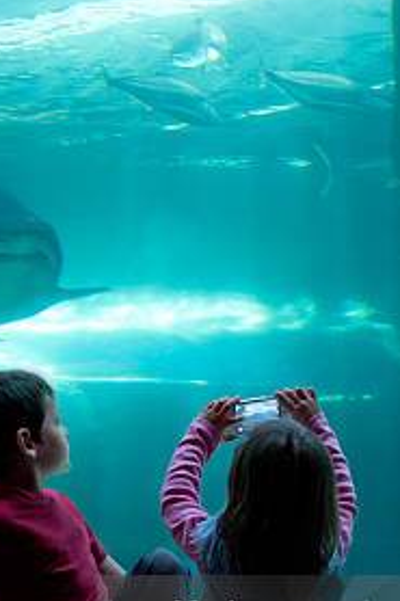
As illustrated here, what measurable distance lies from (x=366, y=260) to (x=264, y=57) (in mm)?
3048

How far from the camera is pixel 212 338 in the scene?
10.9m

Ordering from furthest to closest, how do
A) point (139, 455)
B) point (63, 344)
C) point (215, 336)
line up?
1. point (139, 455)
2. point (215, 336)
3. point (63, 344)

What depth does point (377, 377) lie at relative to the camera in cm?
1162

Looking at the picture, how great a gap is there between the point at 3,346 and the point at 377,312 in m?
4.70

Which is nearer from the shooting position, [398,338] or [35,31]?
[35,31]

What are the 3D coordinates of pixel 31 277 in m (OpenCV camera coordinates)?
(-0.91, -0.12, 6.15)

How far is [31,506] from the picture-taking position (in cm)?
189

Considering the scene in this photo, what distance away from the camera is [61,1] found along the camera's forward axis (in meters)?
9.72

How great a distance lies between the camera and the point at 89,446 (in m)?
13.2

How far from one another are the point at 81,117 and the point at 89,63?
1.07 meters

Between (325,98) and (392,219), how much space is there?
14.1 ft

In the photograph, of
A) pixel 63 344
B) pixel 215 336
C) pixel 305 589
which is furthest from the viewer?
pixel 215 336

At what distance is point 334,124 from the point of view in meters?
11.9

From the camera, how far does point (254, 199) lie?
12742 millimetres

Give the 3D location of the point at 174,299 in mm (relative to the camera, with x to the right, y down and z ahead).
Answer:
(-252, -5, 11054)

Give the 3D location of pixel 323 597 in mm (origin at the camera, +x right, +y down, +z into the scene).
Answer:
(190, 457, 1707)

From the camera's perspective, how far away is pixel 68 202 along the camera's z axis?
12032 mm

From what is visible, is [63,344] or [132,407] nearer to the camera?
[63,344]

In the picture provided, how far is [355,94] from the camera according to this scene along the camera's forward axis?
8575mm

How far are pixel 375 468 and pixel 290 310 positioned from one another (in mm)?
3437

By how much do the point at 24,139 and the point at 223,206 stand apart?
263cm

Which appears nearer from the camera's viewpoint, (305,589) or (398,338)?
(305,589)
